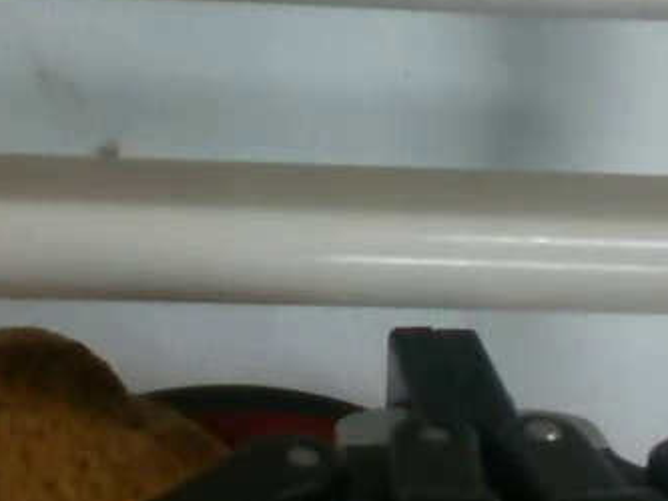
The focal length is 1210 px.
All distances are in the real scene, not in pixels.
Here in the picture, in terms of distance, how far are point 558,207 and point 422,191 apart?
0.071 feet

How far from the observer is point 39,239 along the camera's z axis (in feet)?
0.574

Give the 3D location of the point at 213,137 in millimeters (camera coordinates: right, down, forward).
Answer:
(-31, -29, 311)

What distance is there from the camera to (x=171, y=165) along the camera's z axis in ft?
0.614

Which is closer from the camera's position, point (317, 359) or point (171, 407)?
point (171, 407)

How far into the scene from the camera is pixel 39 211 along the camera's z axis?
0.175 m

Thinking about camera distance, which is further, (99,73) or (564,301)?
(99,73)

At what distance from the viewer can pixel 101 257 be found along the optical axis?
0.581ft

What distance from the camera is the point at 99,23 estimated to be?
313mm

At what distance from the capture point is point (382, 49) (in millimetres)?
326

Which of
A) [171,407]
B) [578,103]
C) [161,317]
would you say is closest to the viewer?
[171,407]

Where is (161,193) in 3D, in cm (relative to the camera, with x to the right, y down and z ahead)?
(-2.6, -0.9, 18.2)

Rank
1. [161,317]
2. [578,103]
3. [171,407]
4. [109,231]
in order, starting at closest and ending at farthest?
[109,231] < [171,407] < [161,317] < [578,103]

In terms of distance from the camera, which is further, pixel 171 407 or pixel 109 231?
pixel 171 407

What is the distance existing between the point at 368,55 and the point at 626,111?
0.072m

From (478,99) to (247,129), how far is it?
0.063 metres

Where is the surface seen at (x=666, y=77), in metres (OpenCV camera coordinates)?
(0.091, -0.048, 0.340)

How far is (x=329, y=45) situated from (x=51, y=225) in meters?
0.163

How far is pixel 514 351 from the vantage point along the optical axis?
30.7cm

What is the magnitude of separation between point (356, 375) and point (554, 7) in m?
0.145

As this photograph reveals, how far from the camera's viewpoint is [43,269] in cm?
17.6

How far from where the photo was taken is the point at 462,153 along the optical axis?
323 mm
